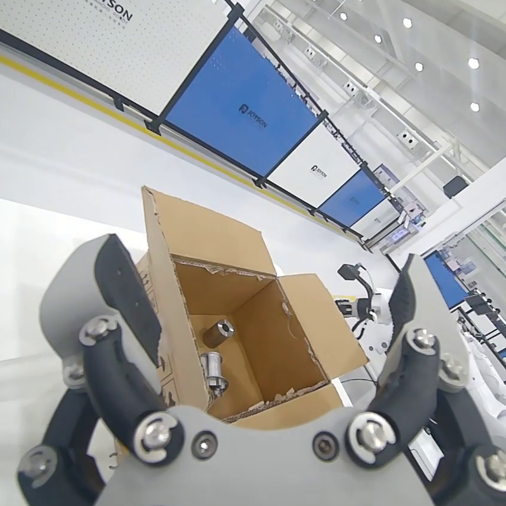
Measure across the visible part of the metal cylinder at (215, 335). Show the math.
True span ≈ 6.5 cm
Opposite edges: (204, 344), (230, 324)
Apparent span = √((230 - 204)² + (344 - 324)²) = 33 px
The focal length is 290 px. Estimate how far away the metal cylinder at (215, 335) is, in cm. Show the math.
Depth = focal length × true span / apparent span = 290 × 6.5 / 33 = 57.1 cm
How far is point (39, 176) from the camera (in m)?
1.335
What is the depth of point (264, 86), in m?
2.604
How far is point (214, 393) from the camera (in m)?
0.471
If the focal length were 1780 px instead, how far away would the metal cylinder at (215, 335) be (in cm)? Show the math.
Depth = focal length × true span / apparent span = 1780 × 6.5 / 33 = 350.6 cm
